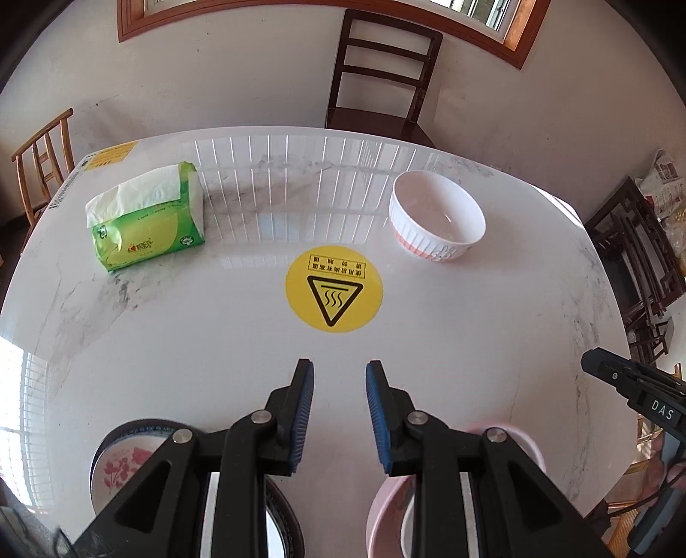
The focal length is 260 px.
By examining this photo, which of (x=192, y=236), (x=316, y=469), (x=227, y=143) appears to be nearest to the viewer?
(x=316, y=469)

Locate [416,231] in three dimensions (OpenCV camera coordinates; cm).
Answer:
(7.6, -6.3, 24.3)

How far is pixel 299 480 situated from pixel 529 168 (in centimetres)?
161.7

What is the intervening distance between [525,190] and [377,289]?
489 mm

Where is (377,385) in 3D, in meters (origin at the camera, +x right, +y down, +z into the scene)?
(0.015, 0.034, 0.097)

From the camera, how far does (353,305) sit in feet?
0.846

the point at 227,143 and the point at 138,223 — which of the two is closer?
the point at 138,223

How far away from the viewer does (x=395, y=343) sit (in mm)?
247

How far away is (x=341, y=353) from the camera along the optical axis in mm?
235

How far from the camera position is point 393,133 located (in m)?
0.746

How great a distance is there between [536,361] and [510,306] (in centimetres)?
8.1

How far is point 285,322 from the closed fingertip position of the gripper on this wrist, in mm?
120

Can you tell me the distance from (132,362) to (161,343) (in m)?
0.041

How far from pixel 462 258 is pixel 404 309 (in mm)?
122

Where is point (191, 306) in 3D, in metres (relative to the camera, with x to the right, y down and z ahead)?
(-0.145, 0.010, 0.232)

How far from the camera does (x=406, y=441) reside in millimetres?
70

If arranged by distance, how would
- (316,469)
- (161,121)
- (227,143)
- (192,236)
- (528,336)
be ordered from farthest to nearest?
1. (161,121)
2. (227,143)
3. (528,336)
4. (192,236)
5. (316,469)

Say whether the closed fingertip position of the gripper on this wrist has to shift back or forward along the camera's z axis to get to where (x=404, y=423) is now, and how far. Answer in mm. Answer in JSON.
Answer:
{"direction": "back", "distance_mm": 56}

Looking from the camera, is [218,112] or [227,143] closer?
[227,143]

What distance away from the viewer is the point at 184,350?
8.32 inches

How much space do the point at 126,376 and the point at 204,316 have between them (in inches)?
4.23

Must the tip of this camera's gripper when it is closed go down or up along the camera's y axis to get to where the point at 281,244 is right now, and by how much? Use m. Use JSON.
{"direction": "up", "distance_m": 0.092}

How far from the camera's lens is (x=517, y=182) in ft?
1.512

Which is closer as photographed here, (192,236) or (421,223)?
(192,236)

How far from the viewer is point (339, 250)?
0.286 metres

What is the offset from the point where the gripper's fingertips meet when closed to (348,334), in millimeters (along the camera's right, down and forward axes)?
(9, 0, 114)

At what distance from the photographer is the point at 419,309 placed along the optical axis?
268mm
